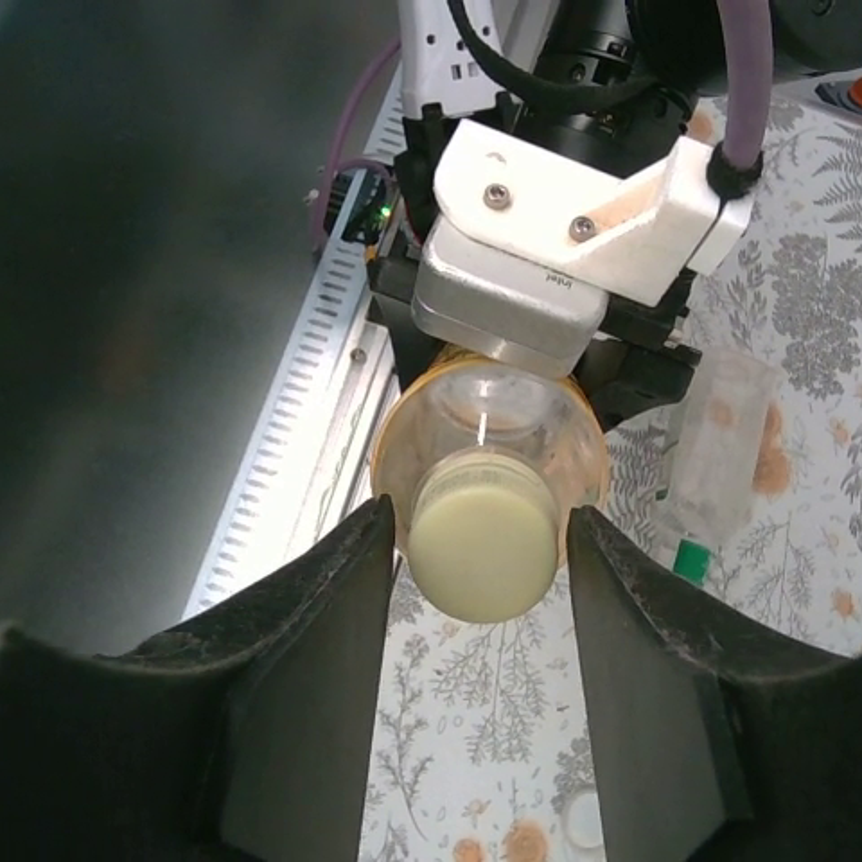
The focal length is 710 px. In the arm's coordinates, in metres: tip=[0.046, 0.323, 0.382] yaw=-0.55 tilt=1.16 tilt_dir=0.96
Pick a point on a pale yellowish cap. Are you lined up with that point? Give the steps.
Pale yellowish cap: at (485, 555)
Spot straight below the gripper: (480, 519)
Error right in the picture ≈ 0.001 m
Error up in the picture ≈ -0.008 m
Picture right, in the arm's axes = (cos(yaw), sin(yaw)) = (cos(-0.55), sin(-0.55)) = (0.853, -0.523)
Picture up, in the arm's axes = (-sin(yaw), cos(yaw)) = (0.523, 0.853)
Move = error right × picture right + error up × picture up = 0.001 × (0.853, -0.523) + (-0.008) × (0.523, 0.853) = (-0.003, -0.007) m
Target = tip + move = (0.046, 0.323) + (-0.003, -0.007) = (0.043, 0.316) m
Distance to move = √((-0.003)² + (-0.007)²) = 0.008 m
Lined up (within 0.02 m)? 0.008 < 0.02, so yes
